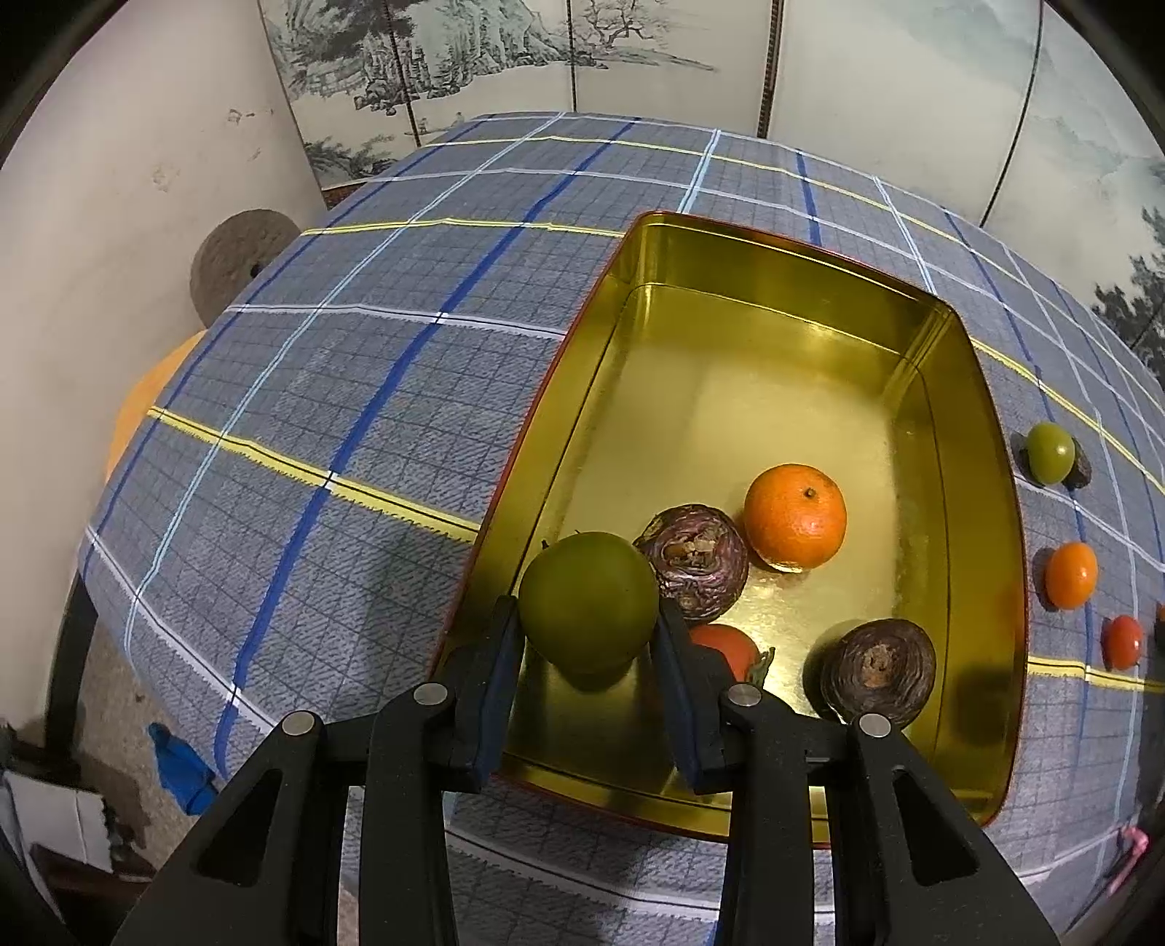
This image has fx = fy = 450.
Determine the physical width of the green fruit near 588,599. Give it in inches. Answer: About 1.4 in
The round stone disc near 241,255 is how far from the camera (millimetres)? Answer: About 948 mm
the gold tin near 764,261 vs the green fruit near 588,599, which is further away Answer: The gold tin
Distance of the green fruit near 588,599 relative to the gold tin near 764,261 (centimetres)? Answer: About 19.0 cm
